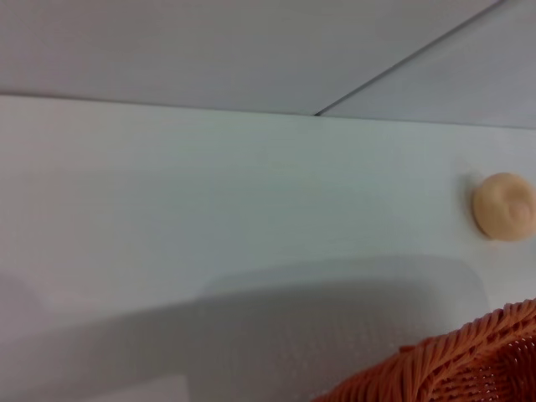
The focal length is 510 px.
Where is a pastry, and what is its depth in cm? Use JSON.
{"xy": [502, 207], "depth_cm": 45.0}
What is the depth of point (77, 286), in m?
0.237
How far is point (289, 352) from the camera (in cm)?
29.7
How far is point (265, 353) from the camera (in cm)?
28.7
